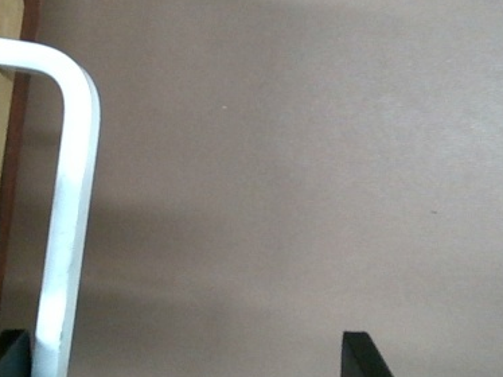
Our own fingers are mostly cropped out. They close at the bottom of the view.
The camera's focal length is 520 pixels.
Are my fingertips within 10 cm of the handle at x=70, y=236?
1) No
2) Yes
2) Yes

